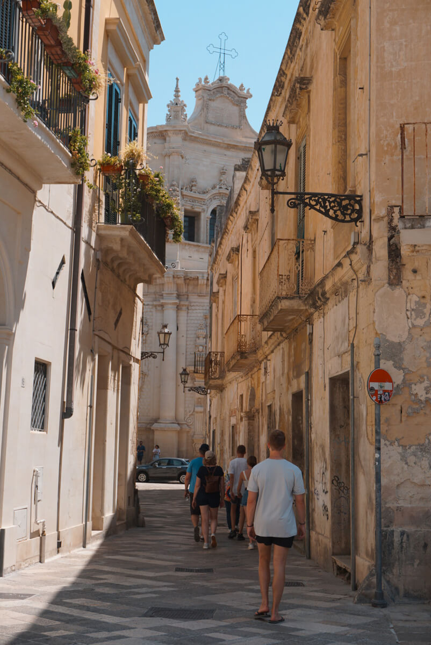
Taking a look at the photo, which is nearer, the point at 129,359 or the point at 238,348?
the point at 129,359

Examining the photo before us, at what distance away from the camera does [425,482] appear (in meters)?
7.71

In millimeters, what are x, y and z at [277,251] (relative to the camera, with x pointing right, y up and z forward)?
(964, 1116, 12430)

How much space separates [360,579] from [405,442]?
152 cm

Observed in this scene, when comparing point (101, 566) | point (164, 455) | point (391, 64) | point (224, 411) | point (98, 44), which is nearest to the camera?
point (391, 64)

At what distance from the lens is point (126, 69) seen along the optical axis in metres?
15.2

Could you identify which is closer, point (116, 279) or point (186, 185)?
point (116, 279)

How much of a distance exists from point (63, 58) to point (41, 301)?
3.00m

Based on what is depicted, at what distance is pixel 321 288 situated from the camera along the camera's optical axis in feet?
35.0

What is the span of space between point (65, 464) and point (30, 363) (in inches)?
80.5

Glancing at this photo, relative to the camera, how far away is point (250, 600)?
25.0 feet

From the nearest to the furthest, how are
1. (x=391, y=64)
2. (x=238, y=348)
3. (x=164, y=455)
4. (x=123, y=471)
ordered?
(x=391, y=64) < (x=123, y=471) < (x=238, y=348) < (x=164, y=455)

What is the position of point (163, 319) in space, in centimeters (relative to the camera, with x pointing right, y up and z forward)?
(-264, 15, 4031)

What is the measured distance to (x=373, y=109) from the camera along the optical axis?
27.3ft

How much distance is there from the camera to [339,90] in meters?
10.2

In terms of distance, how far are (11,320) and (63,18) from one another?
11.7 feet

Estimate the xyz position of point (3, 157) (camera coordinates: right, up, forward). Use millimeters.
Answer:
(-2318, 1807, 8672)

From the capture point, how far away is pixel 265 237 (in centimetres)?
1733

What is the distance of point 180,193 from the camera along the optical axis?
136ft

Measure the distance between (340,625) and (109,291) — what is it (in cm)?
846

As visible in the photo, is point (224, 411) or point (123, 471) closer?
point (123, 471)

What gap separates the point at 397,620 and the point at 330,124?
6.45 metres

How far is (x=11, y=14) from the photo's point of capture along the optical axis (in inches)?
320
